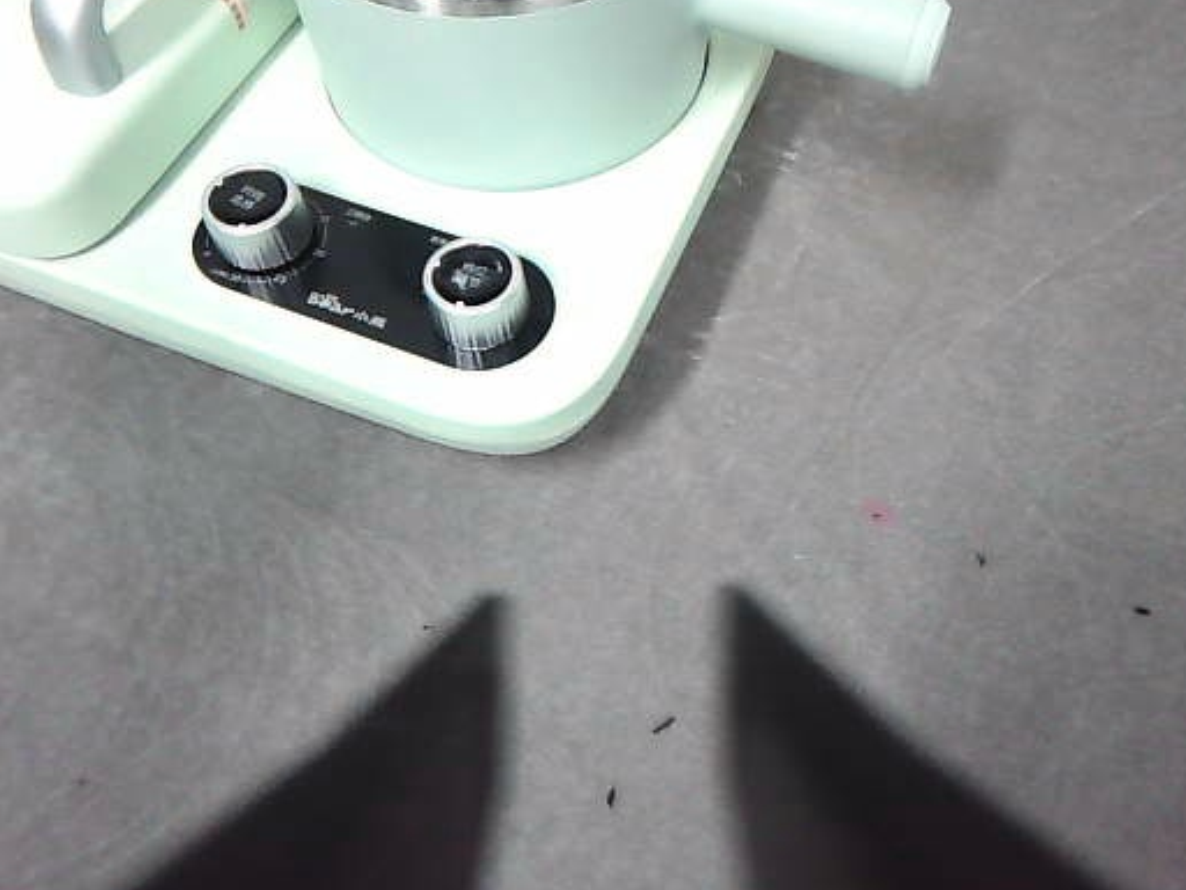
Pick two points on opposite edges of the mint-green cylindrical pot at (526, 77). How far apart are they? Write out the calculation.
Actual size ≈ 21.2 cm
Edge pixels: (299, 5), (946, 5)
Size in pixels = 946 - 299 = 647 px
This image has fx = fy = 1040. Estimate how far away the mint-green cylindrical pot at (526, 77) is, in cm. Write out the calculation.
Distance from the camera = focal length × actual size / size in pixels = 1040 × 21.2 / 647 = 34.1 cm
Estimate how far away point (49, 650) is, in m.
0.349
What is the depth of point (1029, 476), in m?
0.378
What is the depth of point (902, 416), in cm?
39.2
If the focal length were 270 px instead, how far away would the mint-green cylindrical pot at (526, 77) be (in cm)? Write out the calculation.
Distance from the camera = focal length × actual size / size in pixels = 270 × 21.2 / 647 = 8.8 cm
